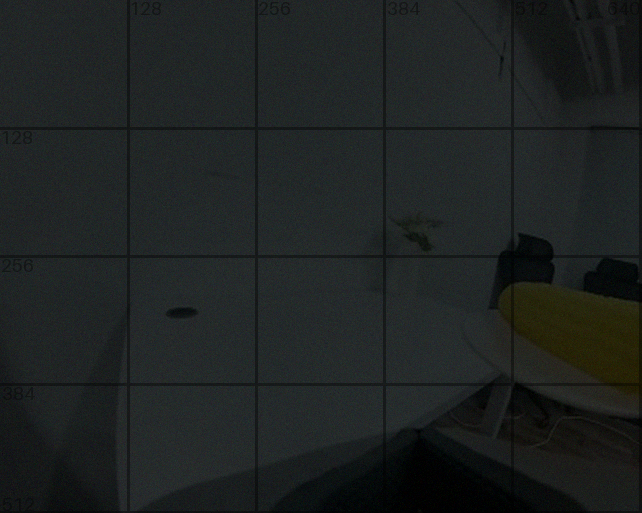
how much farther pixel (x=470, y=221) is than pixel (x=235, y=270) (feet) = 1.8
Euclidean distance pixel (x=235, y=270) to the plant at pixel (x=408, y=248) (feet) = 2.0
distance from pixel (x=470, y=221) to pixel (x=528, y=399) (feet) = 4.8
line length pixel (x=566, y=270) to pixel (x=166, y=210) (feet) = 9.8
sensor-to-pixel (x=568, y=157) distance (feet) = 6.4
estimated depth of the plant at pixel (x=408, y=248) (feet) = 3.3
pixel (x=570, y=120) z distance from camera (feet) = 6.3
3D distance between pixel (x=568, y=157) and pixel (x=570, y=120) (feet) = 1.4
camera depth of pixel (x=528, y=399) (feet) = 4.8
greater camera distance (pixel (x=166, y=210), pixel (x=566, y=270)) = pixel (x=566, y=270)
